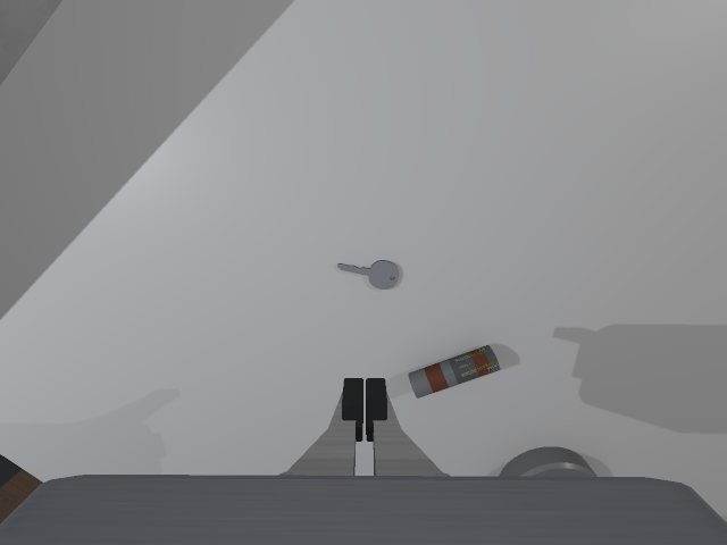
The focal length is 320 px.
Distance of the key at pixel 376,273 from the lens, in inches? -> 9.5 in
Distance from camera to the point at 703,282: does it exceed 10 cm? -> yes
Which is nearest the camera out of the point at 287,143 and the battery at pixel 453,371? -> the point at 287,143
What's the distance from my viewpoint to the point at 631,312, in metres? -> 0.253 m
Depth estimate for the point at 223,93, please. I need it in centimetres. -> 20.7 cm
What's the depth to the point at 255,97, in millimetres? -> 208 mm
